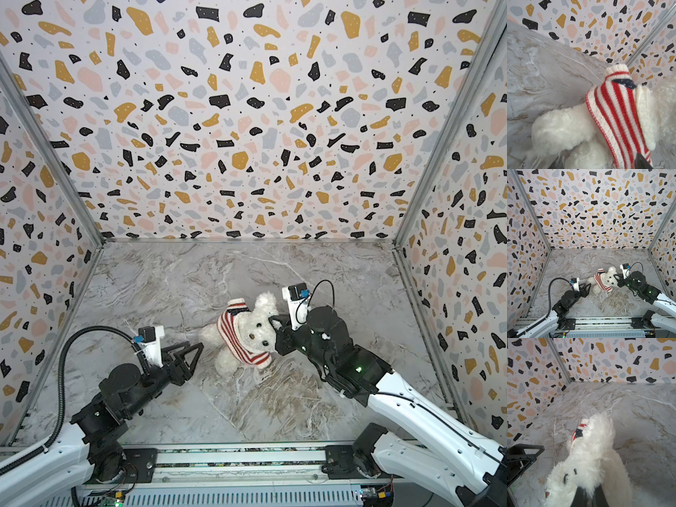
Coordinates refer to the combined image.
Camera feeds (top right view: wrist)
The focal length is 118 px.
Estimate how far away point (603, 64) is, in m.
0.70
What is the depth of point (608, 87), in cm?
17.5
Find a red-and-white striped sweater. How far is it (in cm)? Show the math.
Location: (616, 117)
Opposite edges: (596, 124), (637, 116)
Apparent size = √((637 - 596)² + (124 - 116)²) = 42 px
True size ≈ 6.1 cm
Distance from the camera = focal length · true size / apparent size = 118 · 6.1 / 42 = 17.1 cm
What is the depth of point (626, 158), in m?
0.17
